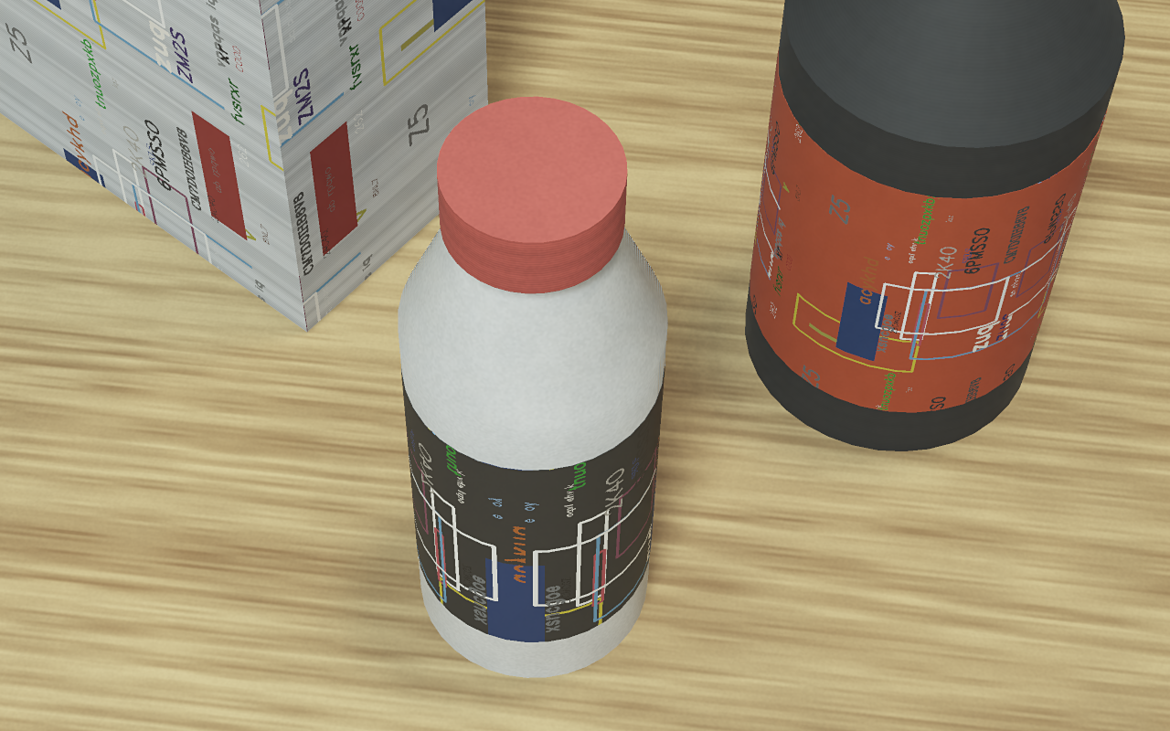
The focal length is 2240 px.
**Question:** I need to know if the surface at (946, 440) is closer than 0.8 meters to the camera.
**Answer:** yes

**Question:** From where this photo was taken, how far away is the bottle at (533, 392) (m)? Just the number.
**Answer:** 0.368

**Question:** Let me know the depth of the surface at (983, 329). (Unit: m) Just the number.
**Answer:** 0.445

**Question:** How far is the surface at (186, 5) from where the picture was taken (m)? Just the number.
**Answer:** 0.428

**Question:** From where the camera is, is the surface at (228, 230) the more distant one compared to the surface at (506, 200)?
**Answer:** yes

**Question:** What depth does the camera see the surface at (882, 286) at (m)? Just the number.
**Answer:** 0.432

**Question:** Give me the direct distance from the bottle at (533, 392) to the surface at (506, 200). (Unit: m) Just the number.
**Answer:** 0.036

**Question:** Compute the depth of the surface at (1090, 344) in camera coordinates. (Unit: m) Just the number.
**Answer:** 0.494

